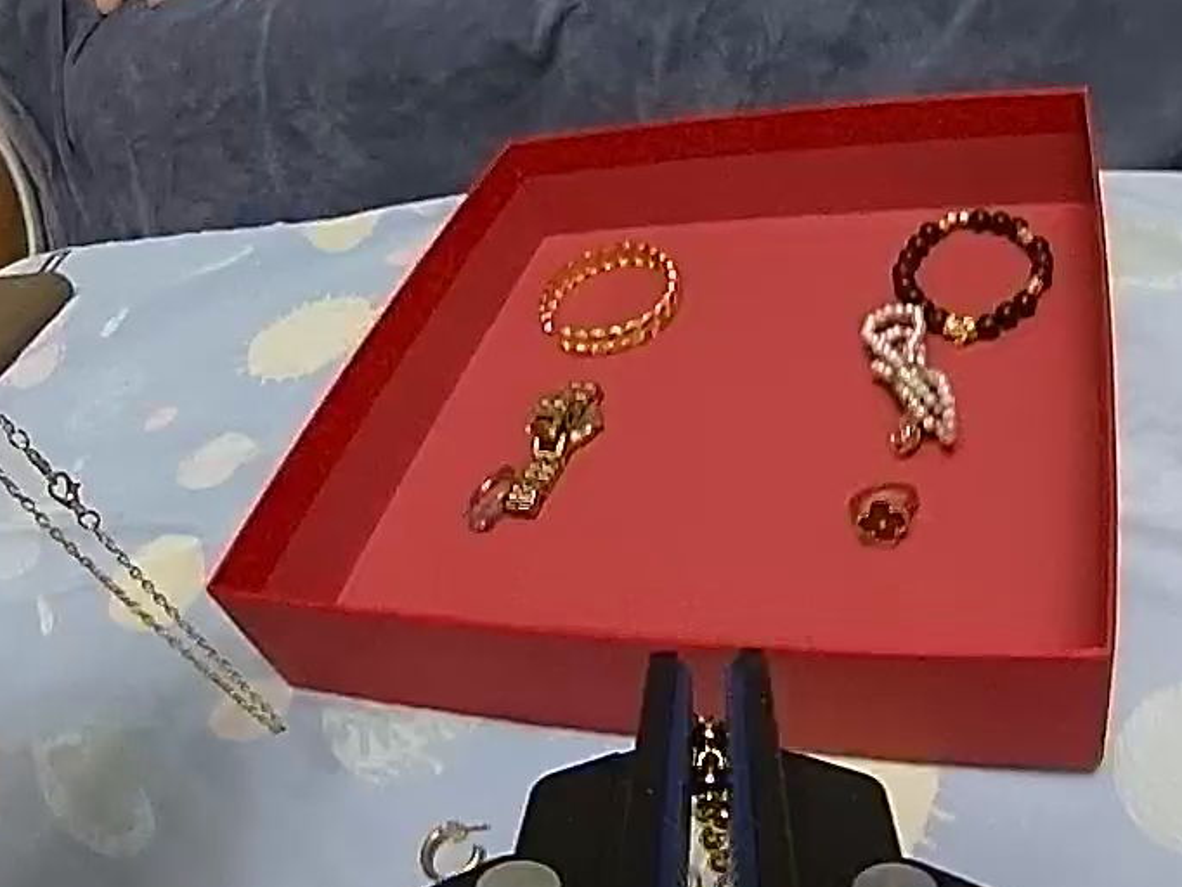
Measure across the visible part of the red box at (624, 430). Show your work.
Physical size ~ 25.2 cm
Endpoints: (304, 430), (1113, 430)
Apparent size = 1113 - 304 = 809 px
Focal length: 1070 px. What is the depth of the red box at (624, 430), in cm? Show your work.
Distance from the camera = focal length * physical size / apparent size = 1070 * 25.2 / 809 = 33.3 cm
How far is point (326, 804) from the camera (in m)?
0.271
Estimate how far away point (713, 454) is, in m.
0.340
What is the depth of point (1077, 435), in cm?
30.5
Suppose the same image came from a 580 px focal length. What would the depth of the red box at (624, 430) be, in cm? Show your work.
Distance from the camera = focal length * physical size / apparent size = 580 * 25.2 / 809 = 18.1 cm
